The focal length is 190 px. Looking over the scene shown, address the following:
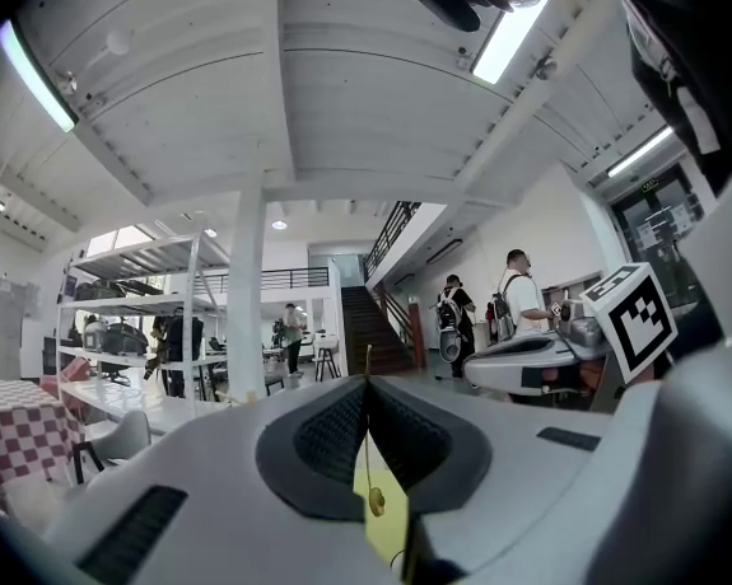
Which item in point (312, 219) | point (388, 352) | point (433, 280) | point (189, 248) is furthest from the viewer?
point (312, 219)

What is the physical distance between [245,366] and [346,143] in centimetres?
216.6

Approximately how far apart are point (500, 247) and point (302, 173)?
328.6 cm

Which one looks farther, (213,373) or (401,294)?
(401,294)

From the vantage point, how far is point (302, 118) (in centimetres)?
121.8

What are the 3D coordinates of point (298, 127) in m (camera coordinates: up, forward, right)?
(1.436, 1.293, -0.594)

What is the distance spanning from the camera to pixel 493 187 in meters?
2.26

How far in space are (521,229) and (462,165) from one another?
1504 millimetres

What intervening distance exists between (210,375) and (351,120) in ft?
9.68

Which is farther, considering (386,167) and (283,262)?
(283,262)

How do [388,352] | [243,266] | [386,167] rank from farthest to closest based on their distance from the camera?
[388,352] > [386,167] > [243,266]

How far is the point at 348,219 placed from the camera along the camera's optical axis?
6.26m

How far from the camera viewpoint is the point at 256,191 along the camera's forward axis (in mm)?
1602

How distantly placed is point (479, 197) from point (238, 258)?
2.91m

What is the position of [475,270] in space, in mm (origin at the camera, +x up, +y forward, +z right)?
(437, 3564, 2225)

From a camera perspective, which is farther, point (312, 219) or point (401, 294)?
point (312, 219)

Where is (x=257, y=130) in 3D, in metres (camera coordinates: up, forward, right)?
(1.409, 1.218, -0.953)

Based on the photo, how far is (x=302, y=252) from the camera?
6.68m

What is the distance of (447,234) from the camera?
3.66m

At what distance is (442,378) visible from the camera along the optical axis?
264.4 centimetres

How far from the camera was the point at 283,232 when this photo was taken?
6.27 metres

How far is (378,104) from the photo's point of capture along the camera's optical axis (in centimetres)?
117.5

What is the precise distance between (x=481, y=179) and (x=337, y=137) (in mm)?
1952
